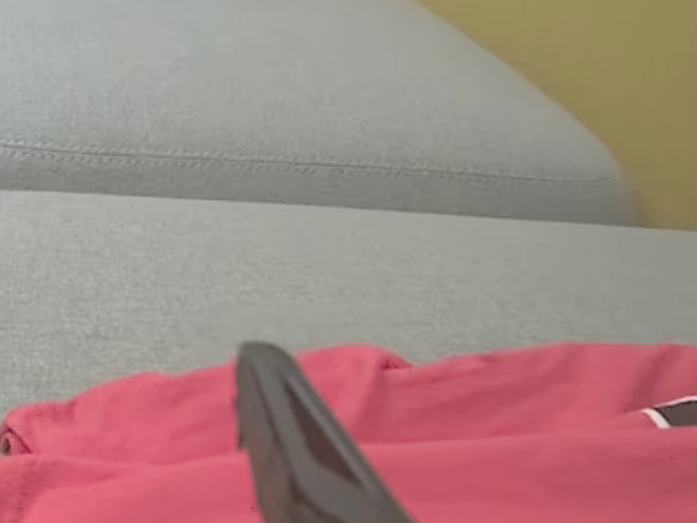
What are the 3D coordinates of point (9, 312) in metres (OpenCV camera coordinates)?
(-0.125, 0.019, 0.313)

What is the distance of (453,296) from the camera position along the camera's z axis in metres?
0.405

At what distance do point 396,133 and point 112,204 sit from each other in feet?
0.972

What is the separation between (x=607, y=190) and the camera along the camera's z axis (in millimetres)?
751

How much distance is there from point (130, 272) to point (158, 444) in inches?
4.92

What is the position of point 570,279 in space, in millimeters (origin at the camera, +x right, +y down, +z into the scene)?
(97, 9, 451)

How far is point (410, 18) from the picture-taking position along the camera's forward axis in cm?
93.2

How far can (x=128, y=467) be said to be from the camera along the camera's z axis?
230mm

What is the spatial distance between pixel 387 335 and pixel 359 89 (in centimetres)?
38.6

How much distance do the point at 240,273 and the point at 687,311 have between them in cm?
20.0

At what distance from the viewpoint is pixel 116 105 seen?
0.604 metres

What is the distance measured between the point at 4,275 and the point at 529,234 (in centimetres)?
27.8

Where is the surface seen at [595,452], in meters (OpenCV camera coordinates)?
(0.059, 0.049, 0.246)

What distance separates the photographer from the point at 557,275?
45.3 cm

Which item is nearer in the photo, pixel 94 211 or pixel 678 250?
pixel 94 211

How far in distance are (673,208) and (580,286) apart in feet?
1.259

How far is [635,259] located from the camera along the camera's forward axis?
0.494 metres

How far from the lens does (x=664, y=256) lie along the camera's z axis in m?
0.508

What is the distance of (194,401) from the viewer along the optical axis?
0.269m
